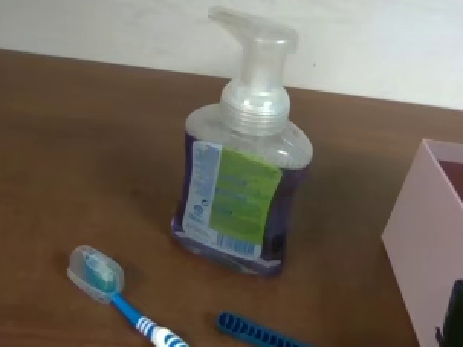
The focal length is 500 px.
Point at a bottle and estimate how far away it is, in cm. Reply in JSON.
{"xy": [246, 147], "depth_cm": 30.1}
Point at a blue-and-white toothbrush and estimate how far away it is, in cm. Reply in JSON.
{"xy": [93, 269], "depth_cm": 30.8}
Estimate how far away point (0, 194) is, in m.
0.381
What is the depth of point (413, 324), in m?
0.319
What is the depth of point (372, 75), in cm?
63.0
